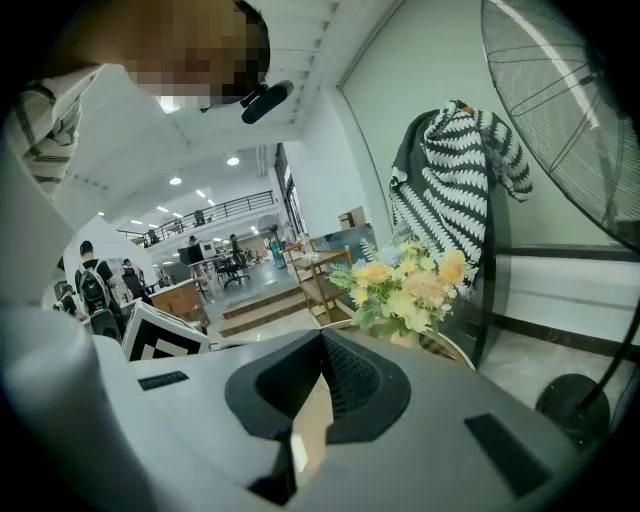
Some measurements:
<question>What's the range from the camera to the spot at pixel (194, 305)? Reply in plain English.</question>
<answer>Close to 170 centimetres.</answer>
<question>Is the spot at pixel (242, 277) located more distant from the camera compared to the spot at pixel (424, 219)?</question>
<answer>yes</answer>
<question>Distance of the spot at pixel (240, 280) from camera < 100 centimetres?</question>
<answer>no</answer>
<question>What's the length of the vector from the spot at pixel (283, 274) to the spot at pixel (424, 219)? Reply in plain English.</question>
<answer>Somewhere around 264 centimetres.</answer>
